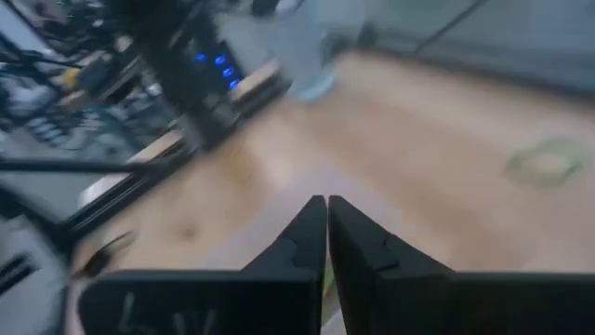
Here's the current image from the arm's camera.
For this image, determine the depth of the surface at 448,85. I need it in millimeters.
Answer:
492 mm
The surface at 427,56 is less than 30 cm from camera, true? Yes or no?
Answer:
no
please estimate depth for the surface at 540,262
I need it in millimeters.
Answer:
269 mm
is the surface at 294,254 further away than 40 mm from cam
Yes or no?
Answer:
yes
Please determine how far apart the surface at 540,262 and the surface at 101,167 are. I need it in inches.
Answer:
27.2 in
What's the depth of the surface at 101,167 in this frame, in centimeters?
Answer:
59.3 cm
